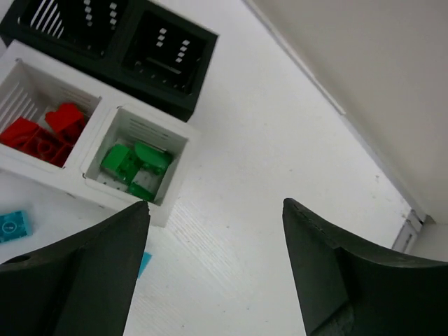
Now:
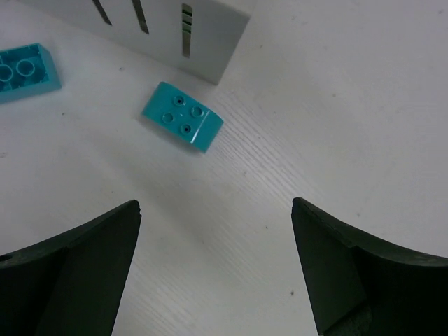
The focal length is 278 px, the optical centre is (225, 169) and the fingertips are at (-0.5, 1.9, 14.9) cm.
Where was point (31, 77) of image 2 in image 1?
[12, 233]
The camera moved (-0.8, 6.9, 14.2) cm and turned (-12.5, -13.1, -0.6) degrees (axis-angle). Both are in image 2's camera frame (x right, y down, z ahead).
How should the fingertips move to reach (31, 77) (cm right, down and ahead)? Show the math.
In image 1: (12, 233)
Lens distortion: small
Corrected for the turn = (12, 233) rotated by (12.5, 13.1, 0.6) degrees = (102, 165)
Disparity in y = 165 - 77 = 88 px
Pixels from centre = 165 - 169 = -4 px
Depth = (focal length · move down - pixels from centre · move ahead) / disparity = (278 · 6.9 - (-4) · 14.2) / 88 = (1918.2 - (-56.8)) / 88 = 1975 / 88 = 22.4 cm
Right of the camera ≈ -15.9 cm
Down from the camera ≈ -7.6 cm
From the fingertips = (right, down, depth) - fingertips = (-15.9, -7.6, 22.4) - (-0.5, 1.9, 14.9) = (-15.4, -9.5, 7.5) cm
If I closed now, would that point be between the fingertips? no
